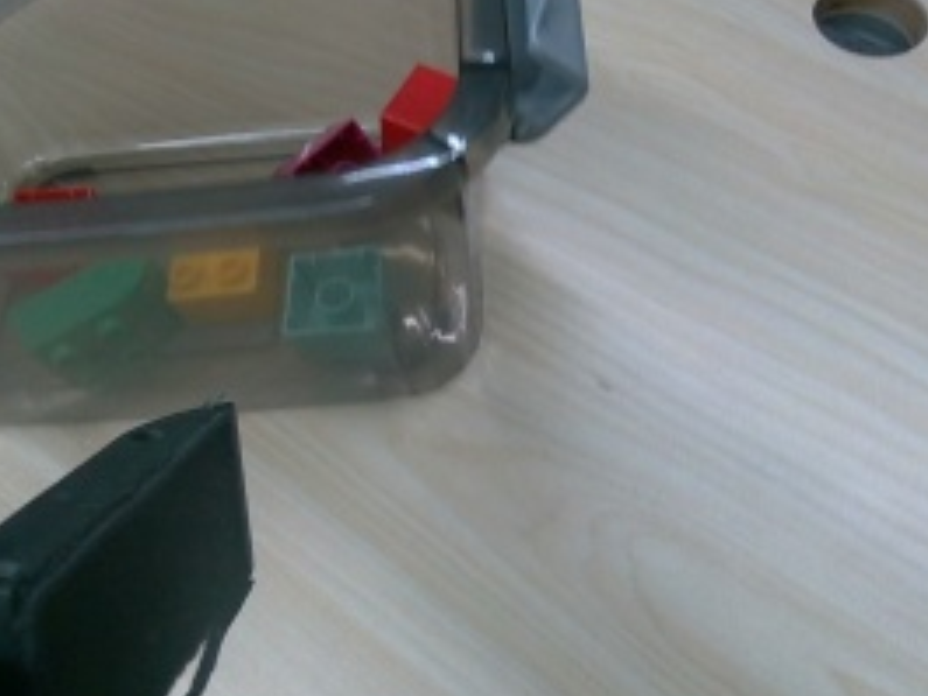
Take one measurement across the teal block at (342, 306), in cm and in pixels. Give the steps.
Actual span ≈ 2.4 cm
Endpoints: (288, 306), (386, 306)
Apparent span = 386 − 288 = 98 px
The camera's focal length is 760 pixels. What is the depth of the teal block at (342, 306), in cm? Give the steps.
Distance from the camera = focal length × actual span / apparent span = 760 × 2.4 / 98 = 18.6 cm
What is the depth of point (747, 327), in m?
0.273
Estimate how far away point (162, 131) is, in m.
0.321
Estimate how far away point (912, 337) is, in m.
0.269
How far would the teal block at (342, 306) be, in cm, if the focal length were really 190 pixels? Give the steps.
Distance from the camera = focal length × actual span / apparent span = 190 × 2.4 / 98 = 4.7 cm
